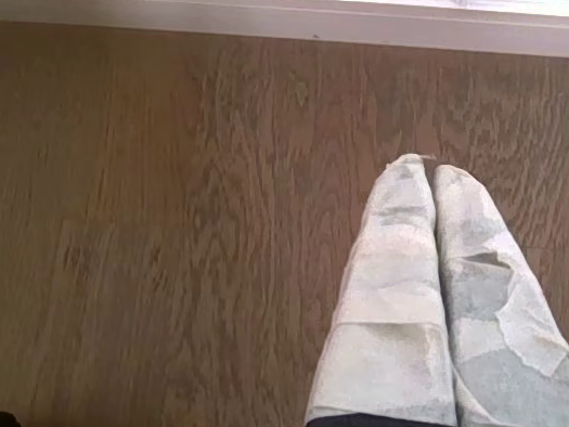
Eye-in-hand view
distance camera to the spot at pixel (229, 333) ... 0.698 m
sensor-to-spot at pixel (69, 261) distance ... 0.733 m
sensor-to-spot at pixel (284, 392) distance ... 0.679 m
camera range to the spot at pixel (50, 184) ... 0.757 m
